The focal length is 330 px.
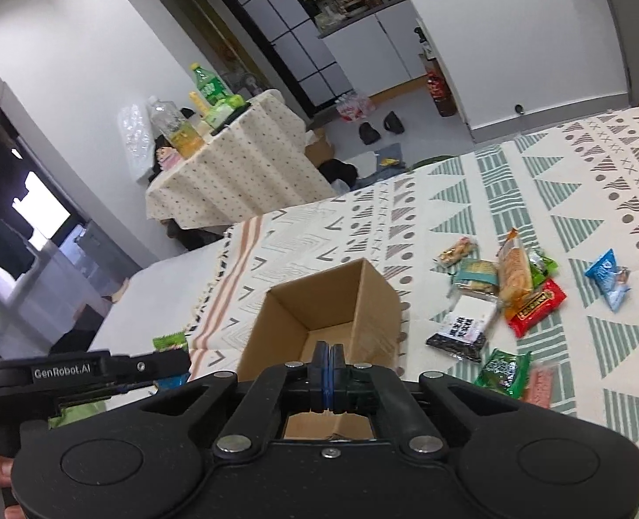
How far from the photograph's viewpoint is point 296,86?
3.095 metres

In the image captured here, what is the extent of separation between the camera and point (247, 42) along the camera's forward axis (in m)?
2.782

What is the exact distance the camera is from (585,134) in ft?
1.314

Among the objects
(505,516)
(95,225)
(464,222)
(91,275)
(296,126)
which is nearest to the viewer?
(505,516)

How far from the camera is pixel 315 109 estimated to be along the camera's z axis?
10.734 ft

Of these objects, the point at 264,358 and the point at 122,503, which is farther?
the point at 264,358

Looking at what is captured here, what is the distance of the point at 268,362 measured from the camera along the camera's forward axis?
394 millimetres

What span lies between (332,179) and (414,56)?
57.25 inches

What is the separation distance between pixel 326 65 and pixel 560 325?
3.275 m

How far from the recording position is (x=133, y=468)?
0.042 metres

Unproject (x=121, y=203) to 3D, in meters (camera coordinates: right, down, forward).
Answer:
(-1.081, -0.311, 1.532)

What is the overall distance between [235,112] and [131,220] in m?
1.062

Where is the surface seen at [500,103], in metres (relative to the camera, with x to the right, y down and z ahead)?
(0.835, -0.741, 1.234)

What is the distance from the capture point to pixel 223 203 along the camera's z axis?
930mm

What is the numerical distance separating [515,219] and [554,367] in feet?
0.763

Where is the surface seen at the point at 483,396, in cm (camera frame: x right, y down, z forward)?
(4.2, 3.5, 7.2)

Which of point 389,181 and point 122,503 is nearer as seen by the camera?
point 122,503

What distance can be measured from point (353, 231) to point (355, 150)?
1.619m

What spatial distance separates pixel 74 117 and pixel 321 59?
7.751 feet

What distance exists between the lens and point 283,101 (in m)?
1.056

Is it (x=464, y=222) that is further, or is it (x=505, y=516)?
(x=464, y=222)

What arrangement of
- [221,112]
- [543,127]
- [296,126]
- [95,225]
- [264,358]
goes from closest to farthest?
[264,358] < [221,112] < [296,126] < [543,127] < [95,225]

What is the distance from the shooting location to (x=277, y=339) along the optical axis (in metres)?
0.420
